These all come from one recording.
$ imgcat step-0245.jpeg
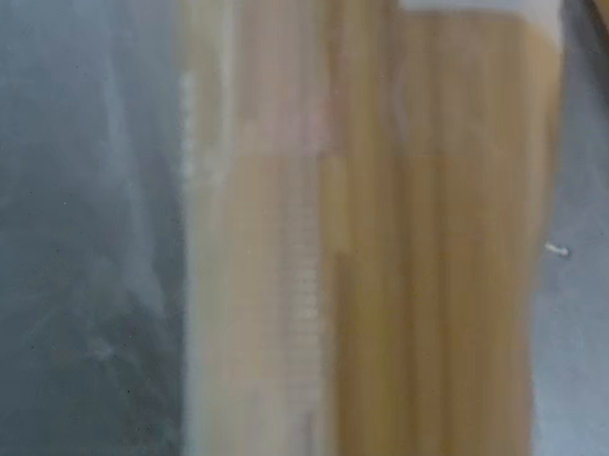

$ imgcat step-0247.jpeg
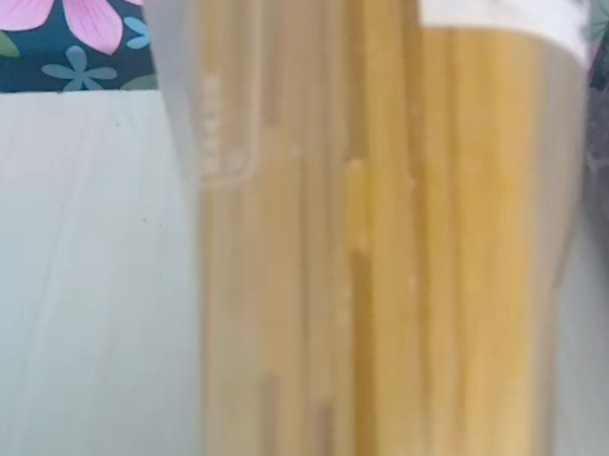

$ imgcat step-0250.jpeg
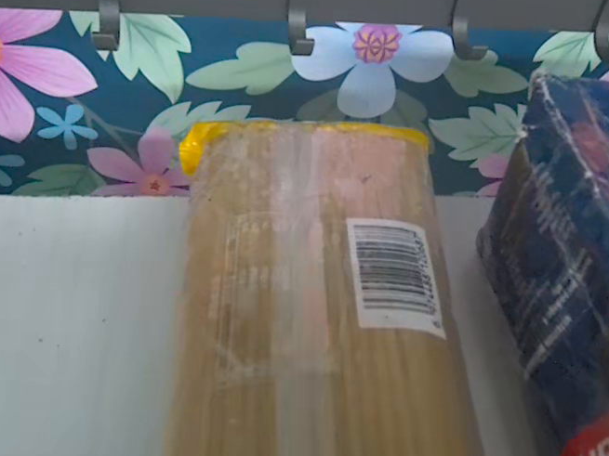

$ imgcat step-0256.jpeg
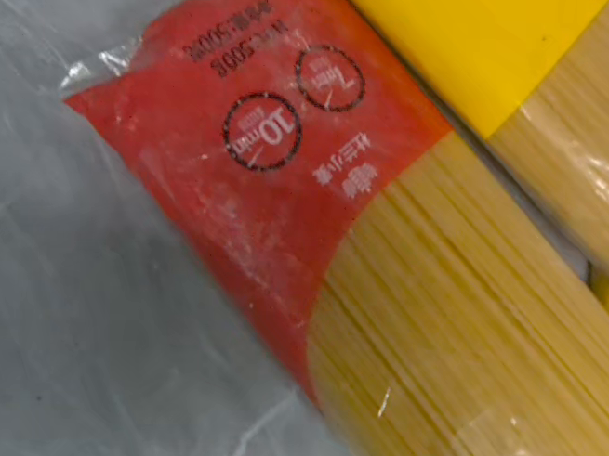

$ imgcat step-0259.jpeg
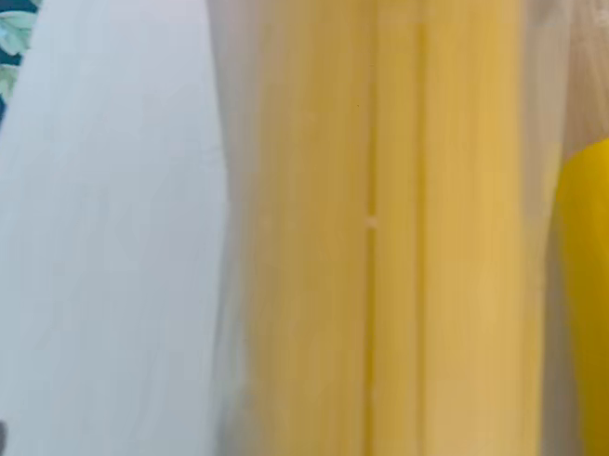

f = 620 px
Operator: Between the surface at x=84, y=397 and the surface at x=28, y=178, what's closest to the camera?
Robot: the surface at x=84, y=397
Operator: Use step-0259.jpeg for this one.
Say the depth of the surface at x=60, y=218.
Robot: 17.8cm
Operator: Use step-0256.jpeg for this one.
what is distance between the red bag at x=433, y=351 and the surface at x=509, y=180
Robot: 6.6cm
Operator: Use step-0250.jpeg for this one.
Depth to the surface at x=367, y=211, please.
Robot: 19.1cm
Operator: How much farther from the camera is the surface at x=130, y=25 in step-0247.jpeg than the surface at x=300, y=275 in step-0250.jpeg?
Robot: 16.7cm
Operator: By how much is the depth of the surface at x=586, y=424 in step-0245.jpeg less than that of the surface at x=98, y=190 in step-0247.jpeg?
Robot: 7.7cm
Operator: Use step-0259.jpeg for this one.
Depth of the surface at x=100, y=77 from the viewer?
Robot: 20.2cm
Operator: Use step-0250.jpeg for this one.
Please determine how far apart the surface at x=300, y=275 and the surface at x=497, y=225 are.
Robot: 6.2cm
